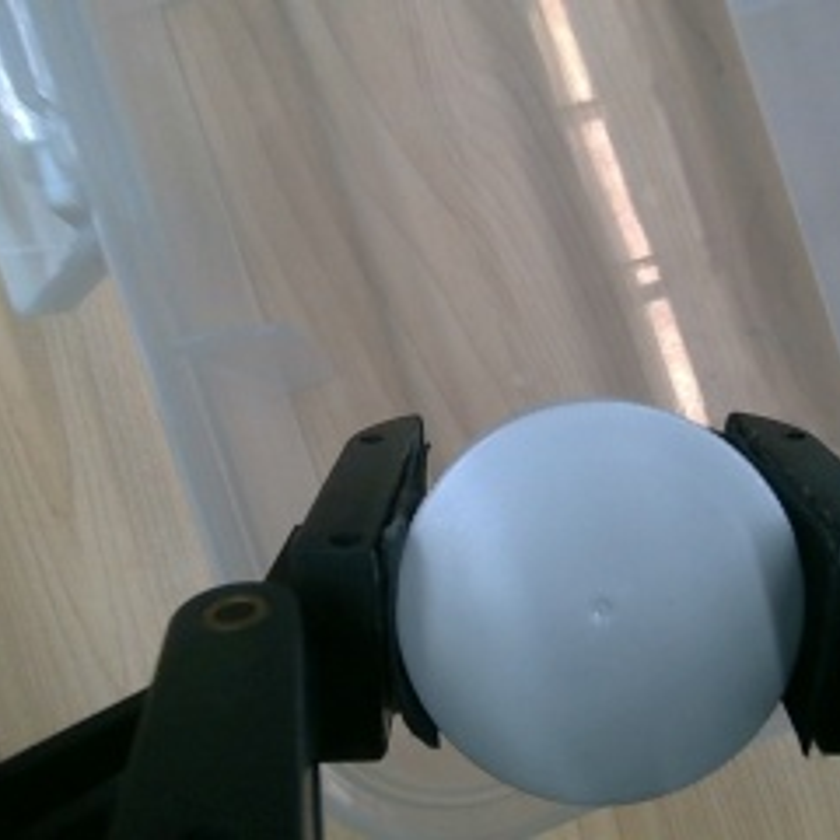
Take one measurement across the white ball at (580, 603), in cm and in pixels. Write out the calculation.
Actual size ~ 4.1 cm
Opposite edges: (400, 603), (799, 603)
Size in the image = 799 - 400 = 399 px
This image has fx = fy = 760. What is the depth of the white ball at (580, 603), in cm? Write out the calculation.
Depth = focal length * actual size / size in the image = 760 * 4.1 / 399 = 7.8 cm
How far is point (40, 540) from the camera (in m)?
0.219
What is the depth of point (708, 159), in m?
0.245
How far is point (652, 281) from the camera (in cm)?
24.2
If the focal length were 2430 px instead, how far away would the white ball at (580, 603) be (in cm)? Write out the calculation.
Depth = focal length * actual size / size in the image = 2430 * 4.1 / 399 = 25.0 cm
